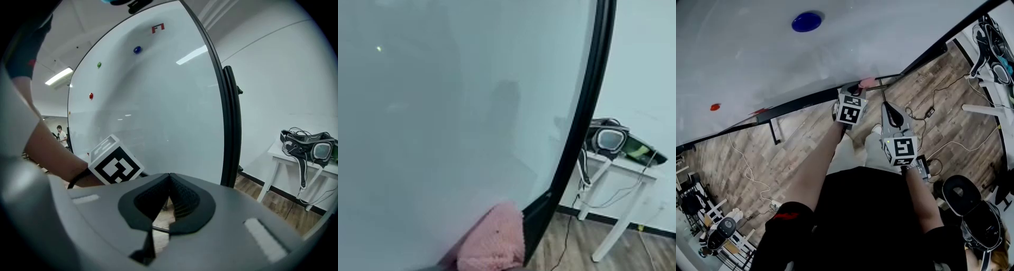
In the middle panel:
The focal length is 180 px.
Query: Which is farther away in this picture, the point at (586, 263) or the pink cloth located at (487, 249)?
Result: point at (586, 263)
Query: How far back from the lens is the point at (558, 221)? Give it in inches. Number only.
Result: 55.1
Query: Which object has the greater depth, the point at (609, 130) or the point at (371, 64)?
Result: point at (609, 130)
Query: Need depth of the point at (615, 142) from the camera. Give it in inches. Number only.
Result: 33.7
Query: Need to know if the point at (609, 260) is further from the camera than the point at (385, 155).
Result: Yep.
